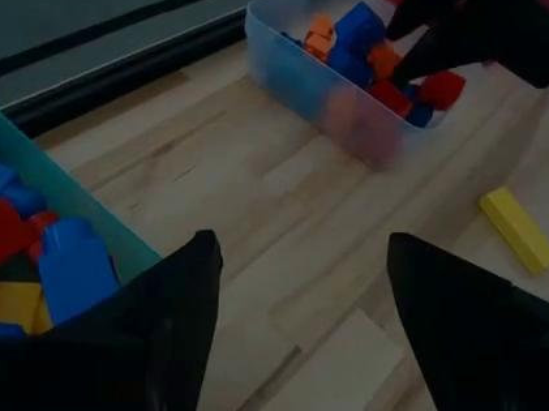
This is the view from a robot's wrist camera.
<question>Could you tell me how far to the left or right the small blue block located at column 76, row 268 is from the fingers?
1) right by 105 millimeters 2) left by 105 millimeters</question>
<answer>2) left by 105 millimeters</answer>
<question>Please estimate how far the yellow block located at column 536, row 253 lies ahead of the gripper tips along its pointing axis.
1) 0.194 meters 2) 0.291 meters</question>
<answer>1) 0.194 meters</answer>
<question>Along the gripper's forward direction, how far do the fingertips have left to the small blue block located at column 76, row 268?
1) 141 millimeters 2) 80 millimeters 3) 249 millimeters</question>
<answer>2) 80 millimeters</answer>
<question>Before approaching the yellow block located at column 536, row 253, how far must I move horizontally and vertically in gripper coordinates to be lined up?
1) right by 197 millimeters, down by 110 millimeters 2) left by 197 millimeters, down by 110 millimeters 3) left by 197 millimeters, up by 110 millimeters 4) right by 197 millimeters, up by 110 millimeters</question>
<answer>1) right by 197 millimeters, down by 110 millimeters</answer>
